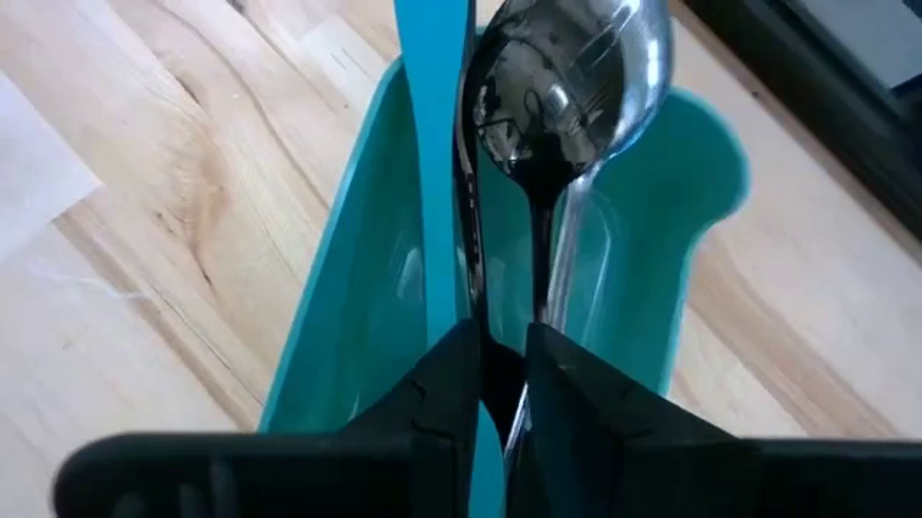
Q: State the lateral offset of the metal spoon near <569, 88> with respect to the gripper tips. Answer in a sentence.
A: It's 1.6 cm to the right.
Q: From the tips of the fingers, how far forward along the approach axis is the metal spoon near <569, 88>? Tell me briefly.
A: The metal spoon near <569, 88>: 2.8 cm.
Q: Up or down in my own frame, to aim at the metal spoon near <569, 88>? Answer in a sentence.
A: Move the hand up.
